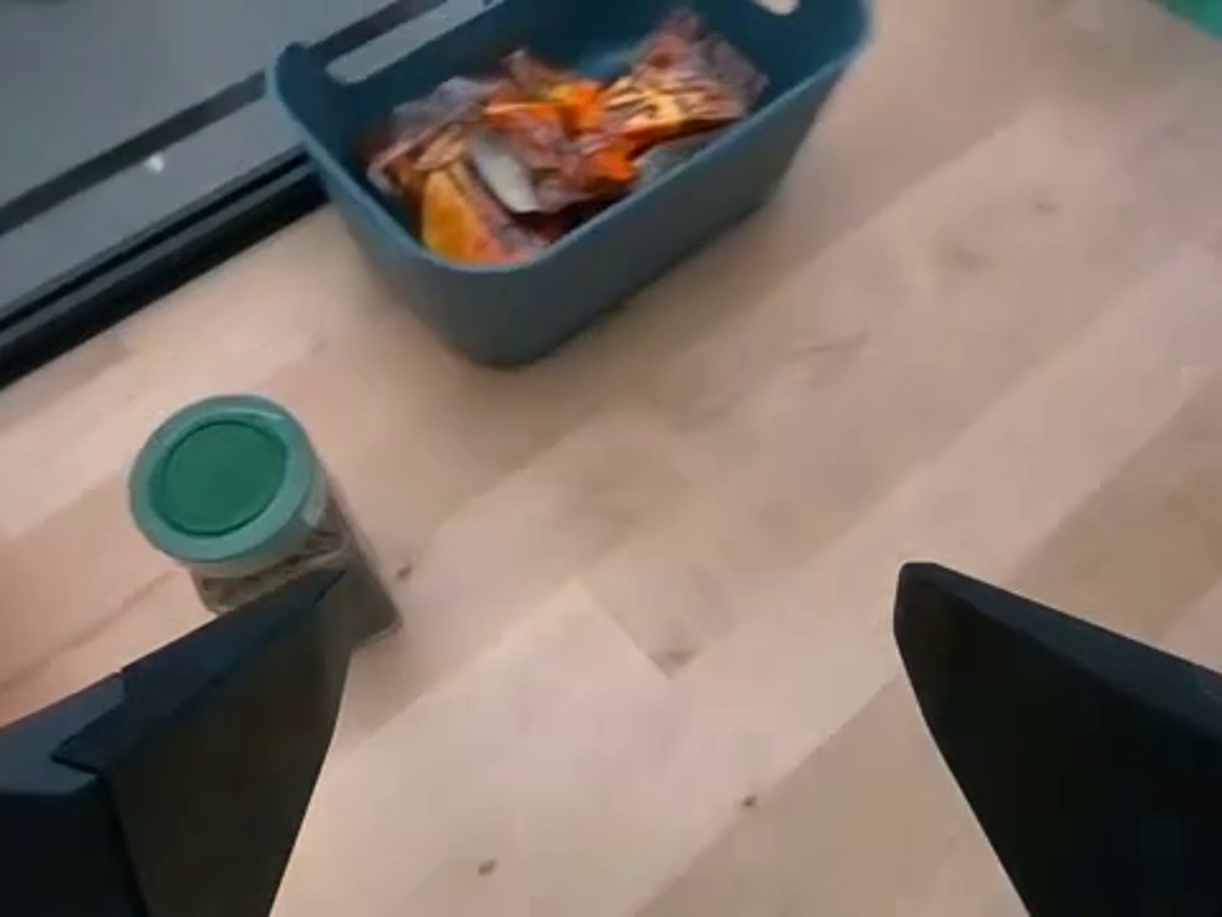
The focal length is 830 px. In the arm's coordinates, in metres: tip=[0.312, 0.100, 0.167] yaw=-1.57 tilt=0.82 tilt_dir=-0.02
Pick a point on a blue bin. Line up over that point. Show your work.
Blue bin: pixel (737, 189)
Spot straight below the gripper: (557, 776)
Error right in the picture ≈ 0.073 m
Error up in the picture ≈ 0.214 m
Picture right, in the arm's axes = (cos(yaw), sin(yaw)) = (cos(-1.57), sin(-1.57)) = (0.001, -1.000)
Picture up, in the arm's axes = (-sin(yaw), cos(yaw)) = (1.000, 0.001)
Move = error right × picture right + error up × picture up = 0.073 × (0.001, -1.000) + 0.214 × (1.000, 0.001) = (0.214, -0.073) m
New position = tip + move = (0.312, 0.100) + (0.214, -0.073) = (0.526, 0.027) m
Distance to move = √(0.214² + (-0.073)²) = 0.226 m
Lined up before the move (within 0.02 m)? 0.226 ≥ 0.02, so no
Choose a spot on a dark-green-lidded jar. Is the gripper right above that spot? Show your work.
Dark-green-lidded jar: pixel (227, 500)
Spot straight below the gripper: (557, 776)
Error right in the picture ≈ -0.082 m
Error up in the picture ≈ 0.050 m
Picture right, in the arm's axes = (cos(yaw), sin(yaw)) = (cos(-1.57), sin(-1.57)) = (0.001, -1.000)
Picture up, in the arm's axes = (-sin(yaw), cos(yaw)) = (1.000, 0.001)
Move = error right × picture right + error up × picture up = -0.082 × (0.001, -1.000) + 0.050 × (1.000, 0.001) = (0.050, 0.082) m
New position = tip + move = (0.312, 0.100) + (0.050, 0.082) = (0.362, 0.182) m
Distance to move = √(0.050² + 0.082²) = 0.096 m
Lined up (within 0.02 m)? 0.096 ≥ 0.02, so no
